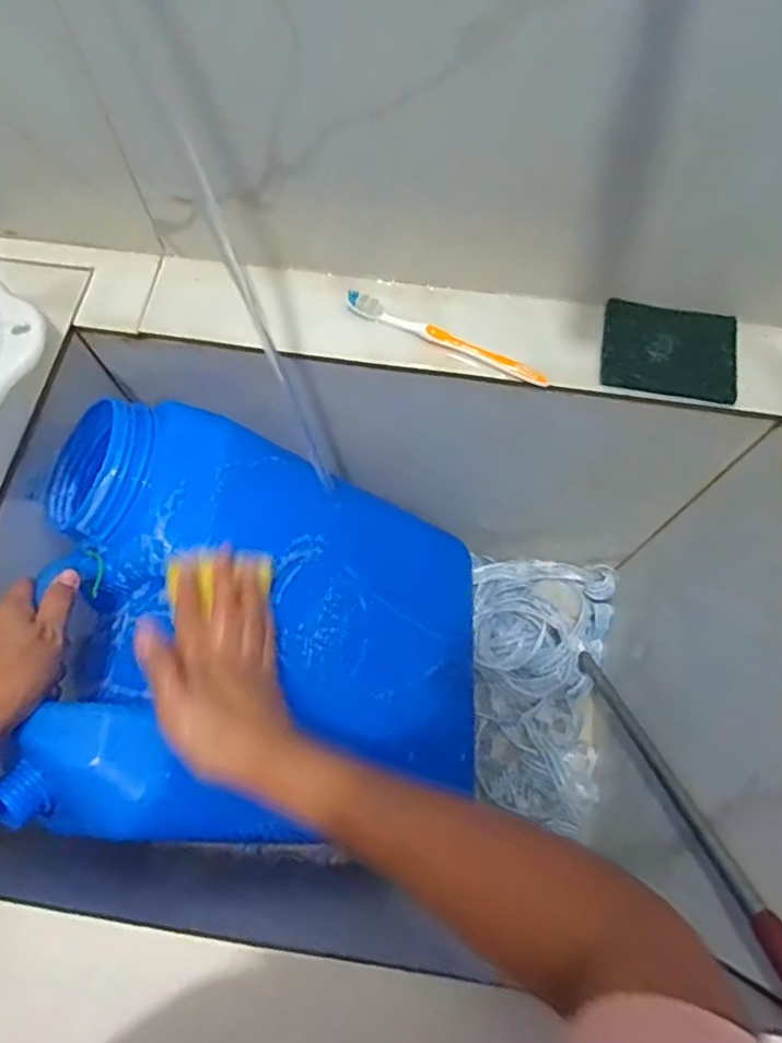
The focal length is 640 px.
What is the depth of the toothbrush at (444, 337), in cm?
52.0
